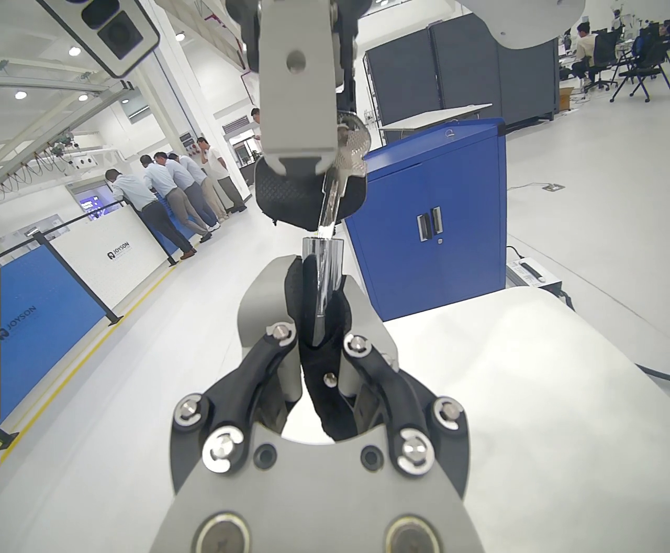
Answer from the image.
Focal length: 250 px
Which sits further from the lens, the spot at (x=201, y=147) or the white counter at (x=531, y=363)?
the spot at (x=201, y=147)
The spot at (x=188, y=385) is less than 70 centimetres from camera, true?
no
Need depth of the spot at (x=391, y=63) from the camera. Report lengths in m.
3.035 metres
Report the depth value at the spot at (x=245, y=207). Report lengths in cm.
557.3 centimetres
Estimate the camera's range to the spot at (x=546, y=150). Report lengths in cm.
259.3 centimetres
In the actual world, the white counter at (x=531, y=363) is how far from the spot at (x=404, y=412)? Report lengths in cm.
41.3 centimetres
